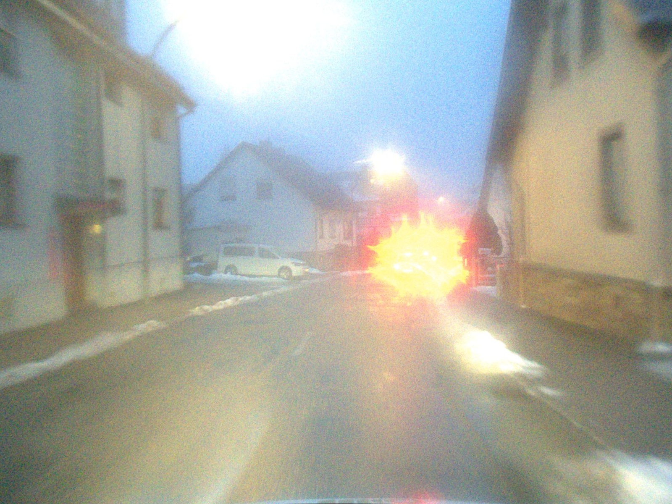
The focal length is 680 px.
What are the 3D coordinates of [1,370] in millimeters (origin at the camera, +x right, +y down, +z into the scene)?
(-4293, 1450, 8728)

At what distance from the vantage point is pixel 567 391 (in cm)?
762

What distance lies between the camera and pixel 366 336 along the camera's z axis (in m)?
12.2

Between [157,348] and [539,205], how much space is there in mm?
9985

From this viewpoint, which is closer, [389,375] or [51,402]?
[51,402]

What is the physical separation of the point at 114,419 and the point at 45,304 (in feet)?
25.0

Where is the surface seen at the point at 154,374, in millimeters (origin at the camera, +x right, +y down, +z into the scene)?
(-2321, 1496, 8664)

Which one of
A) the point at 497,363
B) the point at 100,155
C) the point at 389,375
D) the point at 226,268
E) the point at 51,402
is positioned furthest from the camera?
the point at 226,268

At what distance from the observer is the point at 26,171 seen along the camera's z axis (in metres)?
12.5

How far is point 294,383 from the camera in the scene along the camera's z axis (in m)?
8.05

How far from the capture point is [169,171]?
2269cm

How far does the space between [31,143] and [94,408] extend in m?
7.75

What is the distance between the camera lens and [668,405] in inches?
261

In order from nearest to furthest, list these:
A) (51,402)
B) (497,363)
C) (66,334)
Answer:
(51,402) → (497,363) → (66,334)

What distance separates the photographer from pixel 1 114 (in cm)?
1170

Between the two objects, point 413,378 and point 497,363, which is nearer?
point 413,378

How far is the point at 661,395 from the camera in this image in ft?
23.1

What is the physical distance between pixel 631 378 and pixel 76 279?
12120mm

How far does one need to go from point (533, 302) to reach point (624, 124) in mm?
6762

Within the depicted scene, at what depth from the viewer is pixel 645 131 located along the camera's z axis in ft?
34.2

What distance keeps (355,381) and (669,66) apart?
6100 millimetres

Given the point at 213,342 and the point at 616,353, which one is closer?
the point at 616,353

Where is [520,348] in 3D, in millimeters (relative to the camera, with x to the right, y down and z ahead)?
(2808, 1401, 10358)
